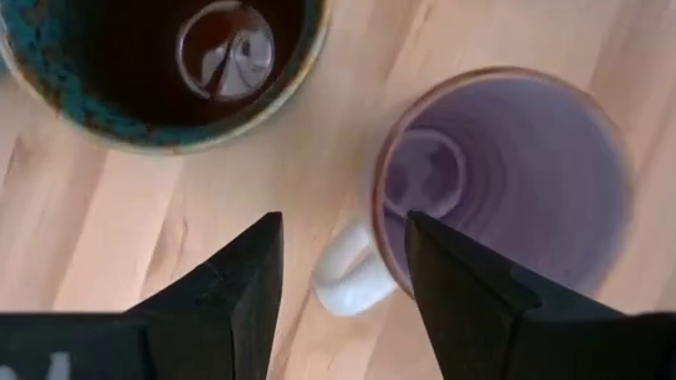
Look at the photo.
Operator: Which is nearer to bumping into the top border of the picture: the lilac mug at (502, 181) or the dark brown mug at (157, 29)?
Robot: the dark brown mug
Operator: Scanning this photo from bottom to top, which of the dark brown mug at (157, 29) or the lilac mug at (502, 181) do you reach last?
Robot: the dark brown mug
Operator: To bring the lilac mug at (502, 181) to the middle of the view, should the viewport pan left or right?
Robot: right
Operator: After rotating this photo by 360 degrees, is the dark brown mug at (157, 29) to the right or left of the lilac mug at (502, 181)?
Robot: left
